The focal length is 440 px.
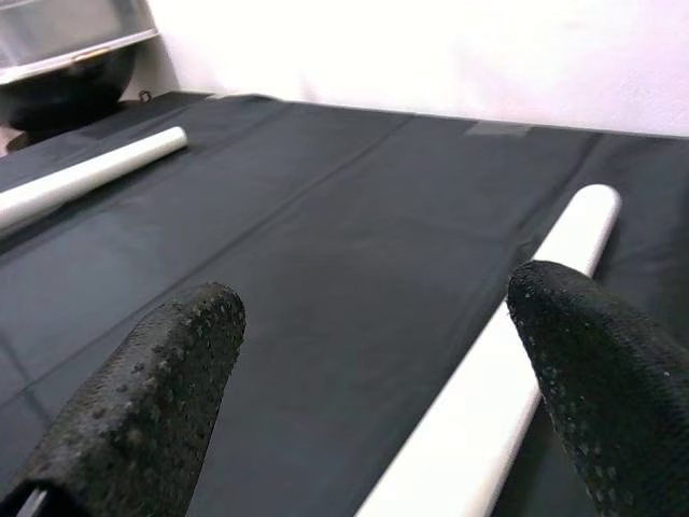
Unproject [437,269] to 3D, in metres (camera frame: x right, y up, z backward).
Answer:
(0.063, -0.011, -0.310)

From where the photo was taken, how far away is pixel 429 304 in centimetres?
28.4

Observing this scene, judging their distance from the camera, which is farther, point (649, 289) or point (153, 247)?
point (153, 247)

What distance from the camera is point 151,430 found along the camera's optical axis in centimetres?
6.1

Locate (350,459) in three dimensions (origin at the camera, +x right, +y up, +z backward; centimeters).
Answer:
(0.1, -9.8, -20.9)

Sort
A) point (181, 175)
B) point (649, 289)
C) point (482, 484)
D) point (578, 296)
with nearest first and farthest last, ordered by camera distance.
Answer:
1. point (578, 296)
2. point (482, 484)
3. point (649, 289)
4. point (181, 175)

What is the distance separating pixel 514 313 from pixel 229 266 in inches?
11.67

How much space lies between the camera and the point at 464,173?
412mm

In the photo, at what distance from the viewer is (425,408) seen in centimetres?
22.3

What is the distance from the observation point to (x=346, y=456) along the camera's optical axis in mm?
210

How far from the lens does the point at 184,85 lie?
917mm

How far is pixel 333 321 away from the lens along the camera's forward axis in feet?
0.940

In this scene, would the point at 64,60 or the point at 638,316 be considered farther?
the point at 64,60

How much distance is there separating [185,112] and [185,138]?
154mm

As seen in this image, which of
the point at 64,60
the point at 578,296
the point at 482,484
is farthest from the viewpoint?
the point at 64,60

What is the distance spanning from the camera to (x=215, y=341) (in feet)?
0.272

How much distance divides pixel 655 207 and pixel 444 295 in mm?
173

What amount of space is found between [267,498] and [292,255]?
0.631 feet

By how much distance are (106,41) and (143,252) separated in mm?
669

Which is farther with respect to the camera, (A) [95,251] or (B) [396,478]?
(A) [95,251]

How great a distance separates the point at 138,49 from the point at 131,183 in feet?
1.868

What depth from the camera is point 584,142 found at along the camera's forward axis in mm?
411

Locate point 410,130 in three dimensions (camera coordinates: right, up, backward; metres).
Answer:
(0.074, 0.145, -0.519)
